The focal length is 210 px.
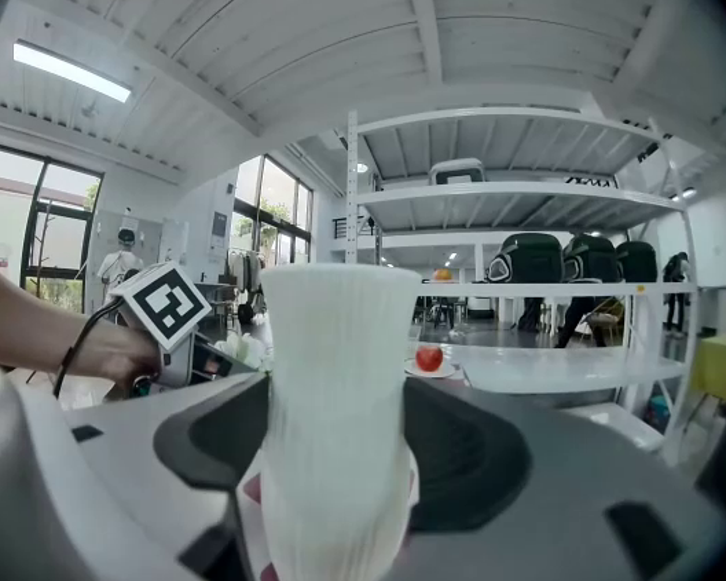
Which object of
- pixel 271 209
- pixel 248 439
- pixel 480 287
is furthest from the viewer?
pixel 271 209

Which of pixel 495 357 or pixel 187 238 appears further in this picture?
pixel 187 238

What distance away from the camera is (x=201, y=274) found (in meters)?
3.012

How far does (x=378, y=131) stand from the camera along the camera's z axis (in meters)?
0.932

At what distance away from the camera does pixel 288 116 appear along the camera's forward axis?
5.655 ft

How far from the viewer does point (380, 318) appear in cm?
7.6

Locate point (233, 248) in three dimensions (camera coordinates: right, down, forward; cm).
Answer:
(-272.1, -86.9, 381.2)

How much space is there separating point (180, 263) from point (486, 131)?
3687 mm

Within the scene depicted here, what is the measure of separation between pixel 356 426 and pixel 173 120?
3126 mm

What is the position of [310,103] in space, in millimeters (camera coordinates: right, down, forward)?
(-496, -1915, 1625)

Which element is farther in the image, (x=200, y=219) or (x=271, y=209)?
(x=271, y=209)

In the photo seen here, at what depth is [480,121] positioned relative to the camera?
2.699 ft

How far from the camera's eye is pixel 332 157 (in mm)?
5351

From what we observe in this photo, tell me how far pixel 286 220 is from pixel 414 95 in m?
4.812

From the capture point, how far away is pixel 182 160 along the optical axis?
6.736 feet

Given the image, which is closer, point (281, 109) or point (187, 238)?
point (281, 109)

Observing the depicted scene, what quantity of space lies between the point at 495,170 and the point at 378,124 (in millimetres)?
952

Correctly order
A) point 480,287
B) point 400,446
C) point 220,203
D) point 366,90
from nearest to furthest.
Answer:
point 400,446 → point 480,287 → point 366,90 → point 220,203

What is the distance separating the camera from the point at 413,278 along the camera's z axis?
8.4 cm

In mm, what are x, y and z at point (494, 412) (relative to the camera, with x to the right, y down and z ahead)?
(39, 36, 52)

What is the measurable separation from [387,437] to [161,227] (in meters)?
3.456

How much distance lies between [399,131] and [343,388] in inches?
50.22

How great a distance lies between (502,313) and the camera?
4.791m
